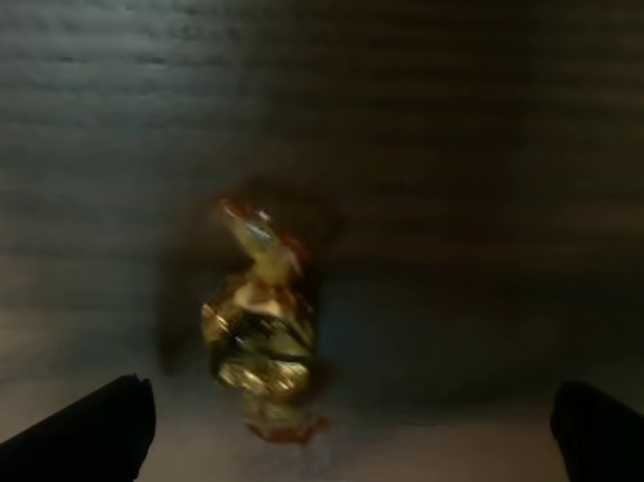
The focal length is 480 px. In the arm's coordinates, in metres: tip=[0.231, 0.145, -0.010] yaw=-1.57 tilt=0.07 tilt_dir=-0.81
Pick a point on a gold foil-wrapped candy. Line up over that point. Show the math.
Gold foil-wrapped candy: pixel (263, 336)
Spot straight below the gripper: (358, 362)
Error right in the picture ~ -0.018 m
Error up in the picture ~ 0.016 m
Picture right, in the arm's axes = (cos(yaw), sin(yaw)) = (cos(-1.57), sin(-1.57)) = (0.001, -1.000)
Picture up, in the arm's axes = (-sin(yaw), cos(yaw)) = (1.000, 0.001)
Move = error right * picture right + error up * picture up = -0.018 * (0.001, -1.000) + 0.016 * (1.000, 0.001) = (0.016, 0.018) m
Goal = tip + move = (0.231, 0.145) + (0.016, 0.018) = (0.247, 0.163) m
Distance to move = sqrt(0.016**2 + 0.018**2) = 0.024 m
Lined up to begin with (within 0.02 m)? 0.024 >= 0.02, so no
